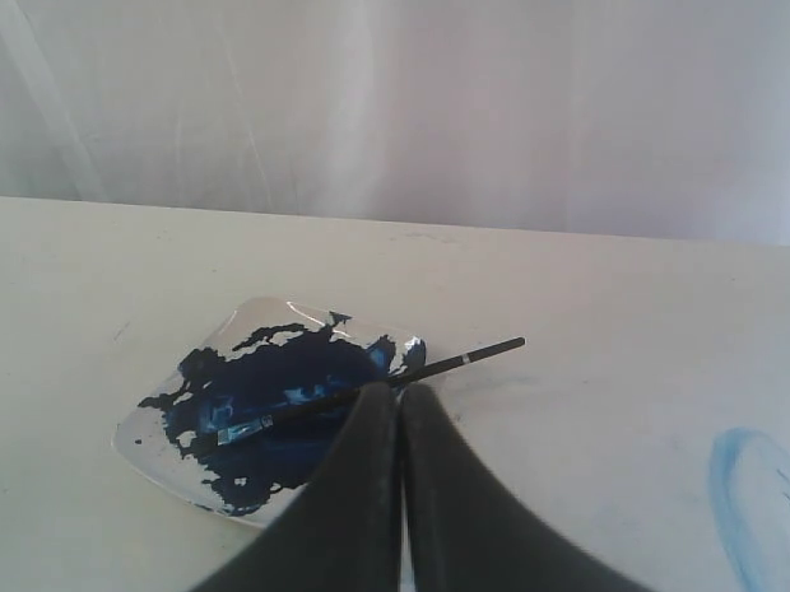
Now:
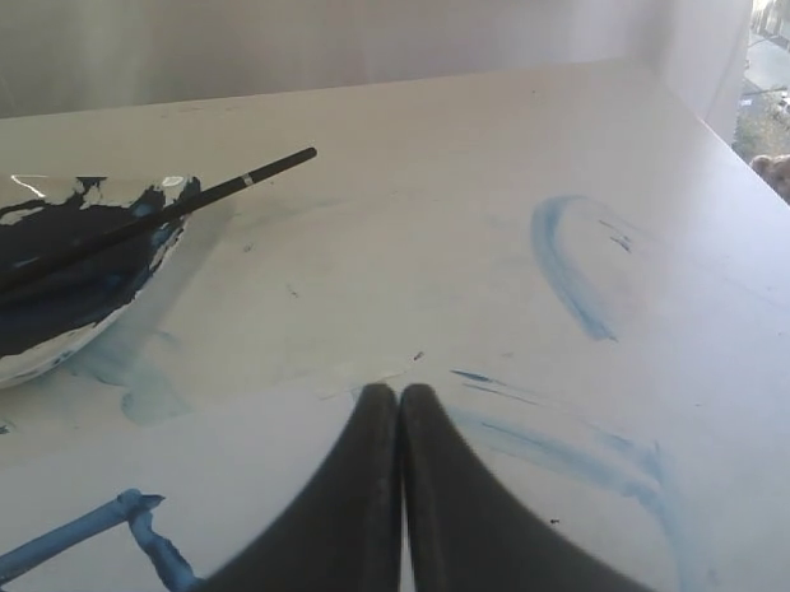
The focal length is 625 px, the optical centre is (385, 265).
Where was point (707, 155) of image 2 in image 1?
out of view
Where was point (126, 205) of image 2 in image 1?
[365, 346]
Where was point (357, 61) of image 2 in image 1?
[563, 203]
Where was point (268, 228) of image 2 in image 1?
[475, 398]
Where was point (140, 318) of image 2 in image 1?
hidden
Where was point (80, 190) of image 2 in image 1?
[331, 322]
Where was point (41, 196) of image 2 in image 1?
[302, 321]
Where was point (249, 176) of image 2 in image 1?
[467, 356]
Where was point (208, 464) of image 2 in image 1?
out of view
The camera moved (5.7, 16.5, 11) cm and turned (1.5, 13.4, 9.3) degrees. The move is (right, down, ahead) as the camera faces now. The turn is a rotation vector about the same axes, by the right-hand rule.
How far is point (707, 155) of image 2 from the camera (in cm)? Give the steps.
Match in image 1: out of view, so can't triangulate
Depth: about 51.0 cm
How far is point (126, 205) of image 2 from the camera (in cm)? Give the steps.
Match in image 1: (365, 346)
Lens distortion: small
With the camera's turn undone = (365, 346) rotated by (-1.5, -13.4, -9.3) degrees = (231, 380)
Disparity in y = 380 - 205 = 175 px
Pixels from centre = 380 - 265 = 115 px
Depth = (focal length * move down - pixels from centre * move ahead) / disparity = (625 * 16.5 - 115 * 11) / 175 = (10312.5 - 1265) / 175 = 9047.5 / 175 = 51.7 cm
